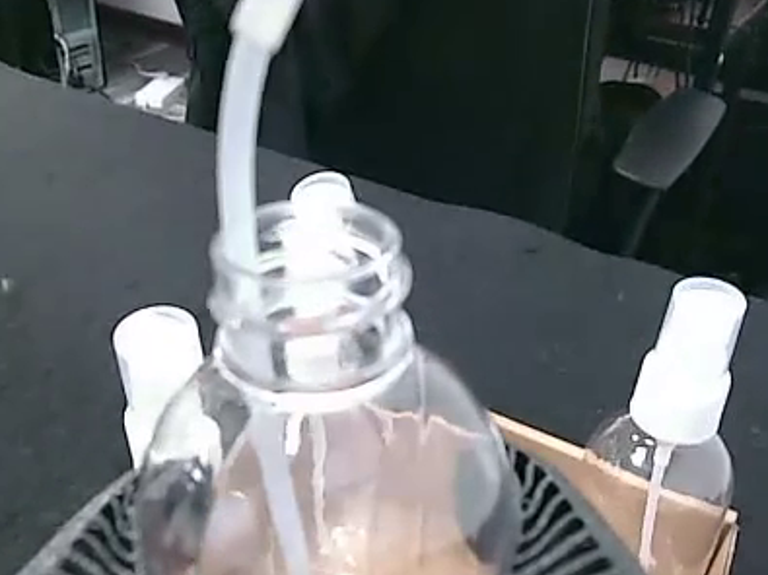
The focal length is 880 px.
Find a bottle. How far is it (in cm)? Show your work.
Position in the image: (327, 542)
Edges: (140, 487), (516, 487)
Size in the image = 516 - 140 = 376 px
Real size ≈ 4.6 cm
Depth = focal length * real size / size in the image = 880 * 4.6 / 376 = 10.8 cm
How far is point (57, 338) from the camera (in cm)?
46.9
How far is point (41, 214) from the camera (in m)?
0.56
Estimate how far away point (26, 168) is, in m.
0.61
